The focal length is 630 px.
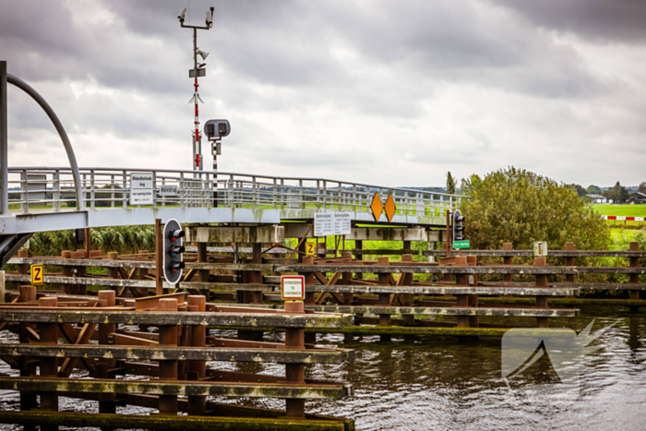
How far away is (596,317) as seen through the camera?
21.8 meters

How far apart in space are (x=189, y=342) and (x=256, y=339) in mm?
8202

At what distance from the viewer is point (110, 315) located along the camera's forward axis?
33.9ft

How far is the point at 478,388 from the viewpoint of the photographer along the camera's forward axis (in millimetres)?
12875

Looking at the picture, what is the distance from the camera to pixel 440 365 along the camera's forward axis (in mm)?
15055

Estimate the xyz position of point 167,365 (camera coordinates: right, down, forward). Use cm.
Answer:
(-249, 241, 1008)

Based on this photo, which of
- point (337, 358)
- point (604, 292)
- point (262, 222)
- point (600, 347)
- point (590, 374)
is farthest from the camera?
point (604, 292)

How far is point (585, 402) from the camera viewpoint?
11.9 meters

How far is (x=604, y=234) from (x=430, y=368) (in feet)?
60.3

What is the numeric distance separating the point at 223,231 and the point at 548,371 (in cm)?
1082

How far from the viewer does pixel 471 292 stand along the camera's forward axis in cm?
1748

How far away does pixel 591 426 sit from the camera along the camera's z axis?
10.6 meters

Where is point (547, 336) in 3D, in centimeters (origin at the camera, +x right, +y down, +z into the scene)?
(620, 334, 1736)

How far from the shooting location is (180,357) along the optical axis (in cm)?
981

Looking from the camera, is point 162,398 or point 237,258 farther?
point 237,258

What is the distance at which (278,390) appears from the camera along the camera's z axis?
9367mm

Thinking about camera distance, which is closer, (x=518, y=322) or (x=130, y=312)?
(x=130, y=312)

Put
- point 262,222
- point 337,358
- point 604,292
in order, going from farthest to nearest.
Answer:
point 604,292, point 262,222, point 337,358

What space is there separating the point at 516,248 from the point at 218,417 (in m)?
23.1

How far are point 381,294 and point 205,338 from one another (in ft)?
27.9

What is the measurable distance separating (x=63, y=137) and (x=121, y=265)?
809 centimetres

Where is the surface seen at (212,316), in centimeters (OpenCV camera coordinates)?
(-176, 160, 1002)

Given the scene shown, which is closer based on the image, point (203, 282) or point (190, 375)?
point (190, 375)
